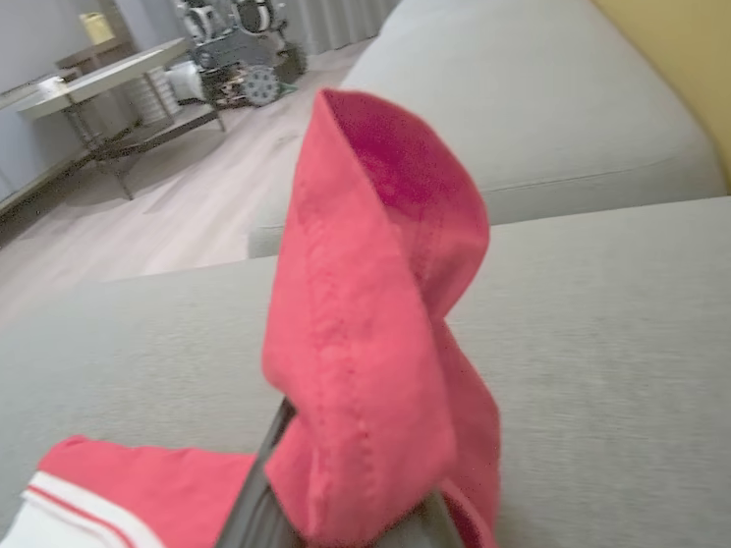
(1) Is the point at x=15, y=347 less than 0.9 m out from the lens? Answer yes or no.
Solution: yes
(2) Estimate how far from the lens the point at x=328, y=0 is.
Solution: 3.39 m
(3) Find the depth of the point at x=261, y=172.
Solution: 1.88 m
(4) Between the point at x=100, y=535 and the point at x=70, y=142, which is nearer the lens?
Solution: the point at x=100, y=535
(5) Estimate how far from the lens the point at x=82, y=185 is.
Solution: 2.53 m
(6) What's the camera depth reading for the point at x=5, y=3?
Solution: 2.42 m
